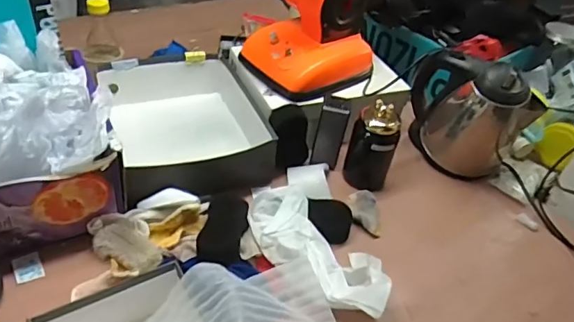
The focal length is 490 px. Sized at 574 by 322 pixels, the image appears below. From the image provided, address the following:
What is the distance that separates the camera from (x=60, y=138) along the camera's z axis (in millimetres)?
674

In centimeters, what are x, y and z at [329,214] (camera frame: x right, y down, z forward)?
(6.9, 8.7, 81.2)

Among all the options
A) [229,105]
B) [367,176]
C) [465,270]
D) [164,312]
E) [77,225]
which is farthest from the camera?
[229,105]

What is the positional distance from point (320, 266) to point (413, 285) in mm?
146

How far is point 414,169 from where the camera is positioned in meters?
0.95

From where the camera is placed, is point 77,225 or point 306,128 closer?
point 77,225

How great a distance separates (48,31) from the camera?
2.534ft

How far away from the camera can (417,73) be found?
2.997ft

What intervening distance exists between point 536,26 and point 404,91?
0.36 meters

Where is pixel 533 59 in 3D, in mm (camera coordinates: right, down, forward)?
(550, -229, 1134)

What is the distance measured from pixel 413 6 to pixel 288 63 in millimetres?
368

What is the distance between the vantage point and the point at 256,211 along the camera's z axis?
0.77 meters

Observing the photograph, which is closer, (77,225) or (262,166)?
(77,225)

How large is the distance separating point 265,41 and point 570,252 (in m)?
0.62

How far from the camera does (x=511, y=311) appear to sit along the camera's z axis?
0.76 metres

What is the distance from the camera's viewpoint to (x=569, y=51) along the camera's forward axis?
1.11 metres

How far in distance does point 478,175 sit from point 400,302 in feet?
1.12

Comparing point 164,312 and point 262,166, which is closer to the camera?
point 164,312

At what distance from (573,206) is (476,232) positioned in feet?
0.58

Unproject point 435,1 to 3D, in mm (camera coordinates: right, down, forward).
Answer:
(323, -351, 1090)

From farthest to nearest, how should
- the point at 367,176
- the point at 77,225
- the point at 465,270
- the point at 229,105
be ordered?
the point at 229,105 > the point at 367,176 > the point at 465,270 > the point at 77,225

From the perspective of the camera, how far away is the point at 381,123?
829mm

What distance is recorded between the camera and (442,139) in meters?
0.93
